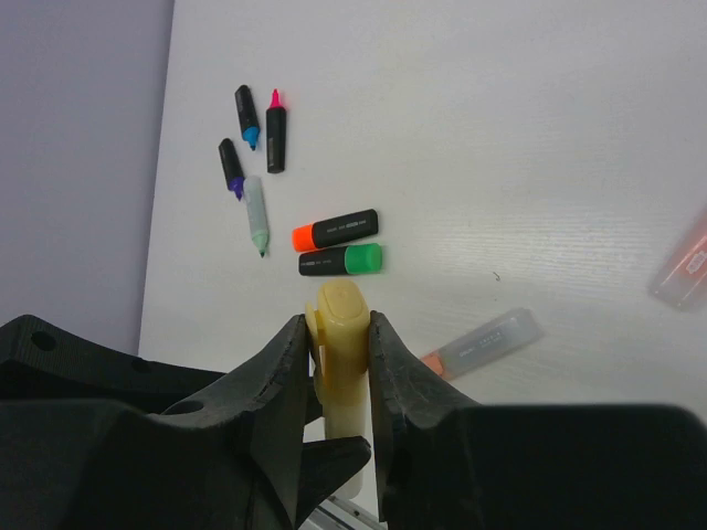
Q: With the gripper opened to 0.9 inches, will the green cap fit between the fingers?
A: No
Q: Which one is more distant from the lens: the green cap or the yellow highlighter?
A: The green cap
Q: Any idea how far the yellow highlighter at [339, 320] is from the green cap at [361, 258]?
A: ~10.2 inches
